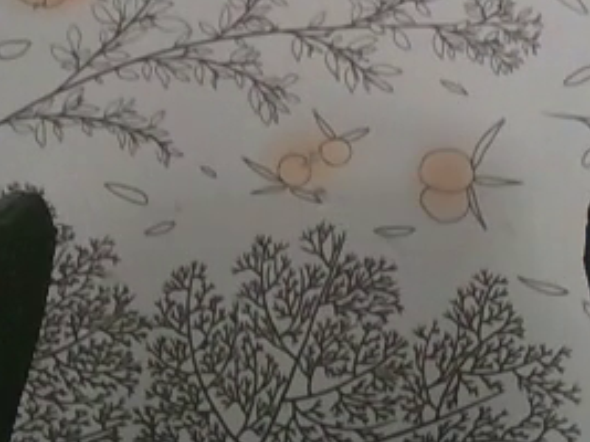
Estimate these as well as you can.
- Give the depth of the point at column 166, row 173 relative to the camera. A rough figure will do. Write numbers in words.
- Seventeen centimetres.
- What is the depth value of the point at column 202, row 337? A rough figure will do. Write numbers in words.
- Seventeen centimetres.
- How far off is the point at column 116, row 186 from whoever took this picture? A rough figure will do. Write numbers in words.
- Seventeen centimetres.
